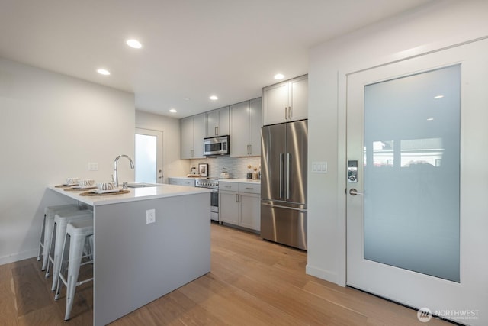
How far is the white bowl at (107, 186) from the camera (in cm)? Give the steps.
Edges: (97, 186), (115, 186)
Real span ≈ 17.7 cm
Apparent span = 115 − 97 = 18 px
Focal length ≈ 210 px
Distance = focal length × real span ÷ apparent span = 210 × 17.7 ÷ 18 = 206.5 cm
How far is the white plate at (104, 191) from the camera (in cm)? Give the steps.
Edges: (91, 191), (120, 191)
Real span ≈ 27.3 cm
Apparent span = 120 − 91 = 29 px
Distance = focal length × real span ÷ apparent span = 210 × 27.3 ÷ 29 = 197.7 cm
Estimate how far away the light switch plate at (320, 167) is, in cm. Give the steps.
Edges: (311, 167), (327, 167)
Real span ≈ 17.0 cm
Apparent span = 327 − 311 = 16 px
Distance = focal length × real span ÷ apparent span = 210 × 17.0 ÷ 16 = 223.1 cm
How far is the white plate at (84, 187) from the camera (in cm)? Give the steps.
Edges: (71, 187), (96, 187)
Real span ≈ 28.0 cm
Apparent span = 96 − 71 = 25 px
Distance = focal length × real span ÷ apparent span = 210 × 28.0 ÷ 25 = 235.2 cm
